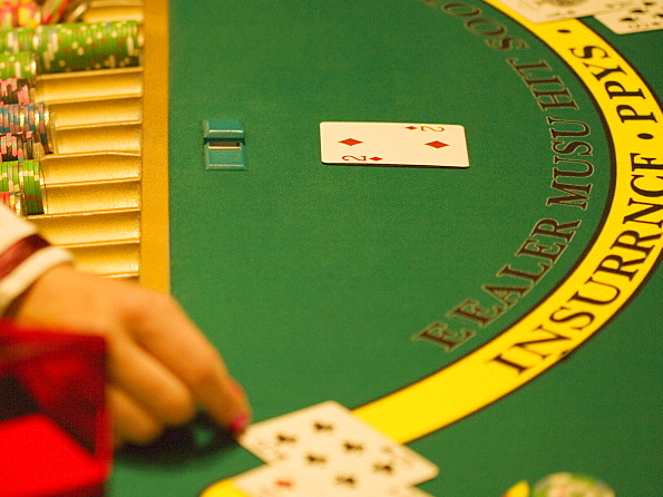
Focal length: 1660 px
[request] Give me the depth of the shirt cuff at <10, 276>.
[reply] It's about 77.6 centimeters away.
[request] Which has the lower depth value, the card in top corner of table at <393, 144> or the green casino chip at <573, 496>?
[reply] The green casino chip is closest.
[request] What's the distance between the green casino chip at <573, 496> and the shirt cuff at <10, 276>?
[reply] I get 27.5 centimeters.
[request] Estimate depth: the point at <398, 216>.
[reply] Roughly 95.2 centimeters from the viewpoint.
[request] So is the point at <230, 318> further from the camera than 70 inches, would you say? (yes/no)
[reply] no
